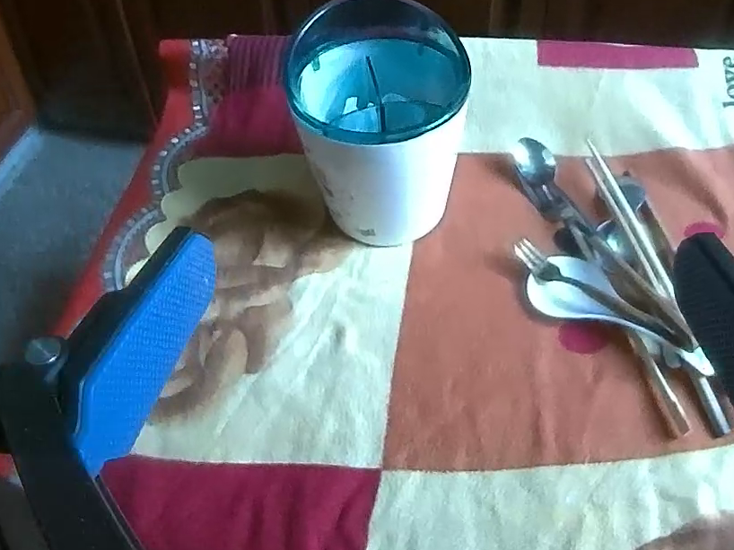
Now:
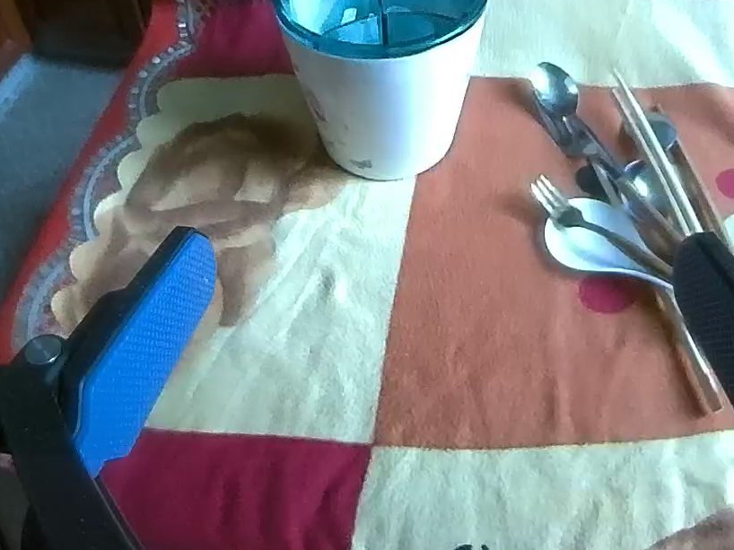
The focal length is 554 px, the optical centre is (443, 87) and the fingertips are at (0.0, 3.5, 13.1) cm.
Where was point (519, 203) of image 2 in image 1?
[504, 262]
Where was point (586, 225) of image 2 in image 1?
[563, 279]
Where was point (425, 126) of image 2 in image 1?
[420, 197]
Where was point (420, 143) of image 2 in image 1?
[416, 212]
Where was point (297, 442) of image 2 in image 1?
[314, 469]
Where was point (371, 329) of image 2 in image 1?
[378, 371]
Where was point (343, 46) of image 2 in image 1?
[347, 133]
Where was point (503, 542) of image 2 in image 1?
out of view
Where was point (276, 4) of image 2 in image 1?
[289, 95]
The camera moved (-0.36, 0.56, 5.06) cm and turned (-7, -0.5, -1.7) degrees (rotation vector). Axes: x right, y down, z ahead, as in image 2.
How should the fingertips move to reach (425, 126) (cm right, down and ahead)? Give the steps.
Match in image 1: (420, 197)
Lens distortion: small
With the camera's turn undone = (420, 197) rotated by (7, 0.5, 1.7) degrees = (423, 127)
Disparity in x = 423 − 425 = -2 px, too small to triangulate
Estimated depth ≈ 31.3 cm
Right of the camera = (x − centre x) × depth ÷ focal length = (425 − 443) × 31.3 ÷ 554 = -1.0 cm
Down from the camera = (y − centre y) × depth ÷ focal length = (126 − 87) × 31.3 ÷ 554 = 2.2 cm
Offset = (right, down, depth) − fingertips = (-1.0, 2.2, 31.3) − (0.0, 3.5, 13.1) = (-1.0, -1.3, 18.2) cm
Is that point where the fingertips would close? no
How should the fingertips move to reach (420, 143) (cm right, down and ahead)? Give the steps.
Match in image 1: (416, 212)
Lens distortion: small
With the camera's turn undone = (416, 212) rotated by (7, 0.5, 1.7) degrees = (419, 142)
Disparity in x = 419 − 420 = -1 px, too small to triangulate
Estimated depth ≈ 32.3 cm
Right of the camera = (x − centre x) × depth ÷ focal length = (420 − 443) × 32.3 ÷ 554 = -1.3 cm
Down from the camera = (y − centre y) × depth ÷ focal length = (143 − 87) × 32.3 ÷ 554 = 3.3 cm
Offset = (right, down, depth) − fingertips = (-1.3, 3.3, 32.3) − (0.0, 3.5, 13.1) = (-1.3, -0.2, 19.2) cm
Is that point where the fingertips would close? no
